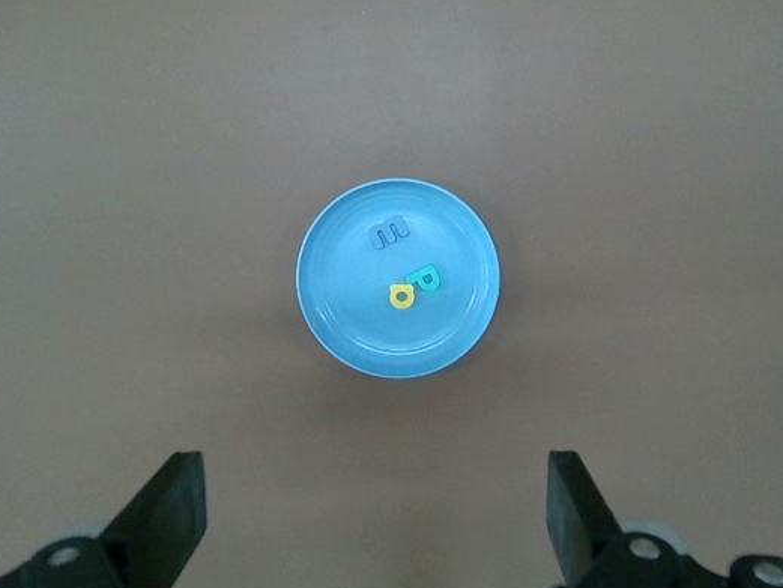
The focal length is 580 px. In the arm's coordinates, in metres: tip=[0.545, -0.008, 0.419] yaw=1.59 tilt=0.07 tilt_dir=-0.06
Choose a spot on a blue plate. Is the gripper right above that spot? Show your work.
Blue plate: pixel (399, 268)
Going straight down, the gripper lands at: (407, 241)
Gap right in the image ~ -0.010 m
Gap up in the image ~ -0.027 m
Image right, in the arm's axes = (cos(yaw), sin(yaw)) = (cos(1.59), sin(1.59)) = (-0.019, 1.000)
Image up, in the arm's axes = (-sin(yaw), cos(yaw)) = (-1.000, -0.019)
Move = gap right * image right + gap up * image up = -0.010 * (-0.019, 1.000) + (-0.027) * (-1.000, -0.019) = (0.027, -0.009) m
New position = tip + move = (0.545, -0.008) + (0.027, -0.009) = (0.572, -0.017) m
Distance to move = sqrt(0.027**2 + (-0.009)**2) = 0.028 m
Lined up (within 0.02 m)? 0.028 >= 0.02, so no
